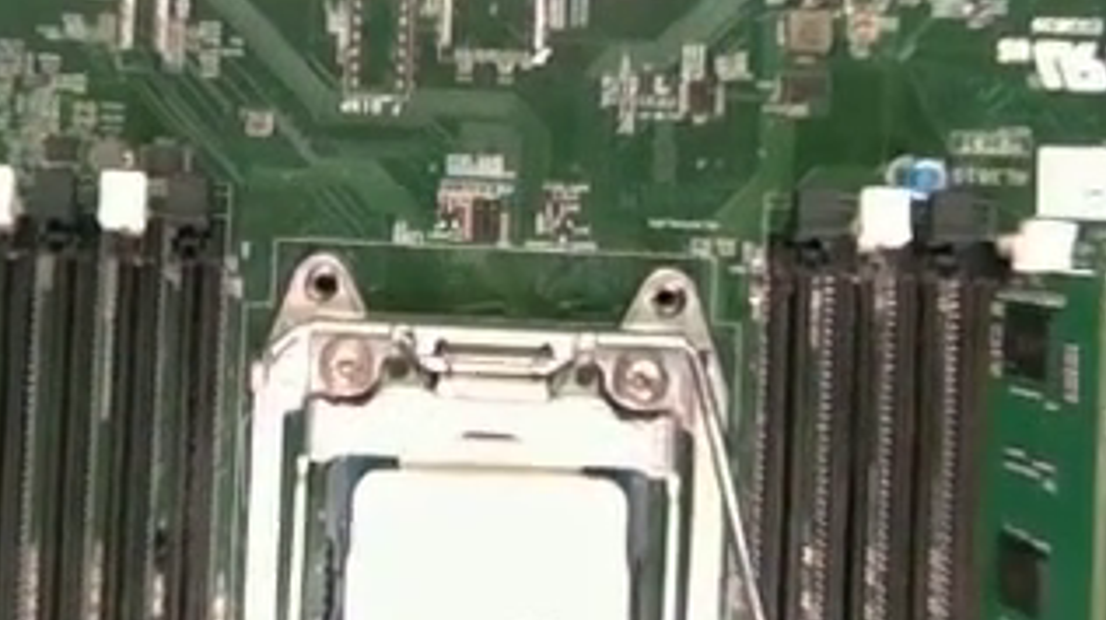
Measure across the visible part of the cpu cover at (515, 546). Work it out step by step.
Physical span ≈ 8.0 cm
Opposite edges: (246, 546), (750, 546)
Apparent span = 750 − 246 = 504 px
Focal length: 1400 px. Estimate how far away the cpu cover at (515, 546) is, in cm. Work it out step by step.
Distance = focal length × physical span / apparent span = 1400 × 8.0 / 504 = 22.2 cm
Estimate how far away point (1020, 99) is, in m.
0.225
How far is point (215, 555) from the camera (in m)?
0.222
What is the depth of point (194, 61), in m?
0.227
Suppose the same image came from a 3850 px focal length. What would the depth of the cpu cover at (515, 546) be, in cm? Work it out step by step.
Distance = focal length × physical span / apparent span = 3850 × 8.0 / 504 = 61.1 cm
